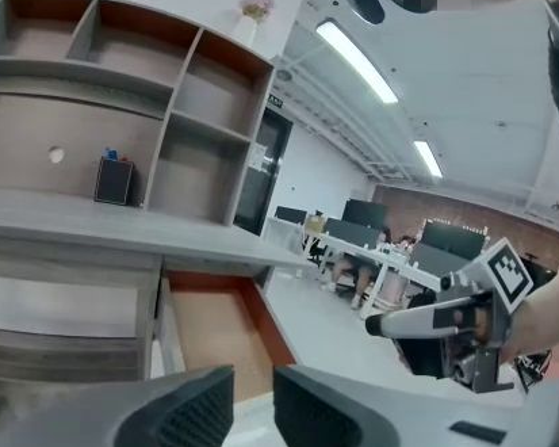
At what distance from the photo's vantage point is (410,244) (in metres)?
2.019

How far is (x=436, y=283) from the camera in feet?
4.912

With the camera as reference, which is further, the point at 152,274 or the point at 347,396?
the point at 152,274

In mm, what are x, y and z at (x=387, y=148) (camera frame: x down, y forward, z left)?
(-1417, 3607, -1961)

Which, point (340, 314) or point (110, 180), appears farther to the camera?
point (340, 314)

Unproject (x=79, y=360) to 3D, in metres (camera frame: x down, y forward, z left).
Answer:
(0.321, 0.294, 0.507)

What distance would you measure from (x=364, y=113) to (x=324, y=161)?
130.0 centimetres

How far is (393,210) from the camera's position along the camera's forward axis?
4.579 meters

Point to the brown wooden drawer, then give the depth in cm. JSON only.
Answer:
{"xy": [219, 336], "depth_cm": 28.0}

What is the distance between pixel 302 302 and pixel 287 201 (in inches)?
87.27

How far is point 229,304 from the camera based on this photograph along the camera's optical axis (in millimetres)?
350

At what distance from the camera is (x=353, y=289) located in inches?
104.81

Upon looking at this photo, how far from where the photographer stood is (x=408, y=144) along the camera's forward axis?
323.4 cm

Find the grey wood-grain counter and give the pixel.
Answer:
(22,229)

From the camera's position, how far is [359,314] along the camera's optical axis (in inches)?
79.71

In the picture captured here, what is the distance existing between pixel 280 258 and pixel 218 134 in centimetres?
40.9

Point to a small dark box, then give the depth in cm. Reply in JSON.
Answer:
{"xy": [114, 179], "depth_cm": 40.6}

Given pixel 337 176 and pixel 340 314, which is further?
pixel 337 176

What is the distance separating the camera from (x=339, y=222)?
8.291ft

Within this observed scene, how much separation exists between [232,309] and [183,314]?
0.095m
